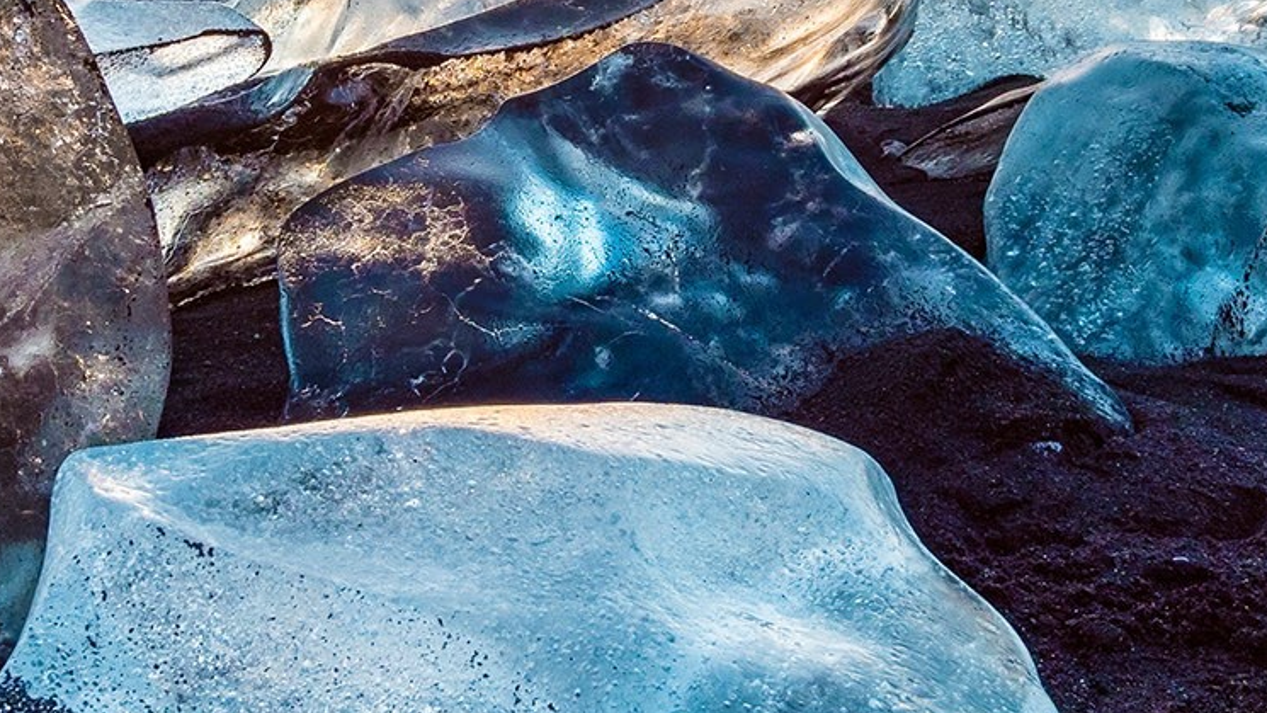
| the smooth rounded ice boulder located at (x=1223, y=213) to the translucent ice shard located at (x=628, y=259) straight line | 1.9 feet |
